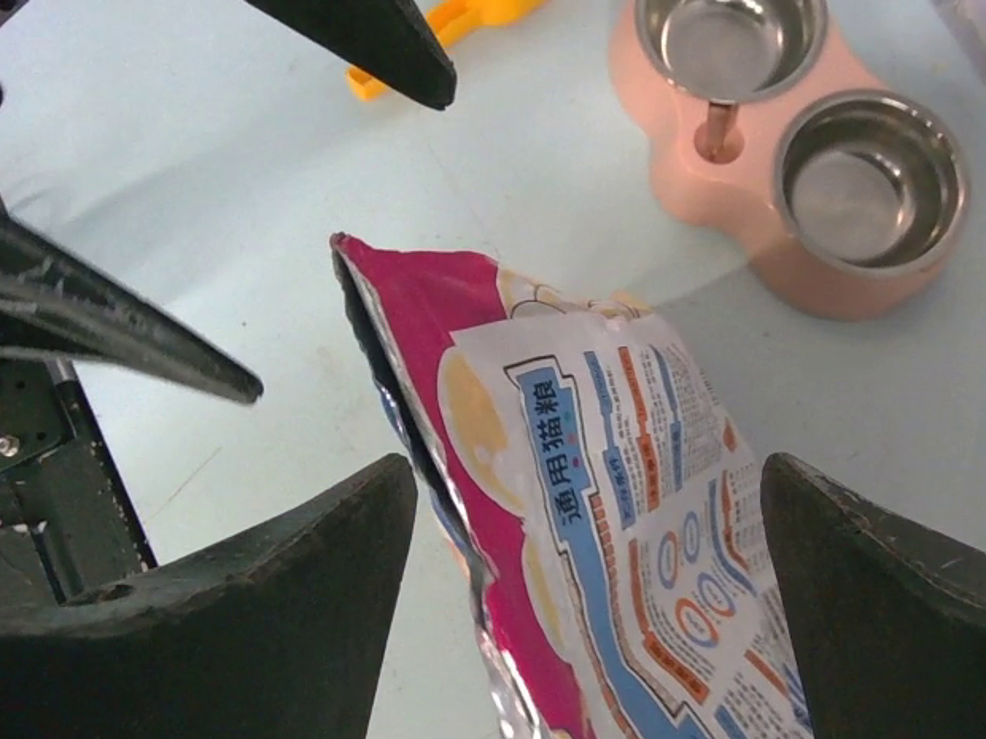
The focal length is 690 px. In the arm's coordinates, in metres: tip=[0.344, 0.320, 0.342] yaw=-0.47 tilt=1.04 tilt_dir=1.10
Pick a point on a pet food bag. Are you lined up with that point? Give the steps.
Pet food bag: pixel (584, 460)
Where the gripper would land if it went straight down: (587, 476)
Offset right in the image ≈ -0.001 m
Offset up in the image ≈ 0.006 m
Image right, in the arm's axes = (cos(yaw), sin(yaw)) = (cos(-0.47), sin(-0.47)) = (0.892, -0.453)
Image up, in the arm's axes = (-sin(yaw), cos(yaw)) = (0.453, 0.892)
Move = offset right × image right + offset up × image up = -0.001 × (0.892, -0.453) + 0.006 × (0.453, 0.892) = (0.002, 0.006) m
New position = tip + move = (0.344, 0.320) + (0.002, 0.006) = (0.346, 0.326) m
Length of the move = √(0.002² + 0.006²) = 0.006 m
Lined up (within 0.02 m)? 0.006 < 0.02, so yes
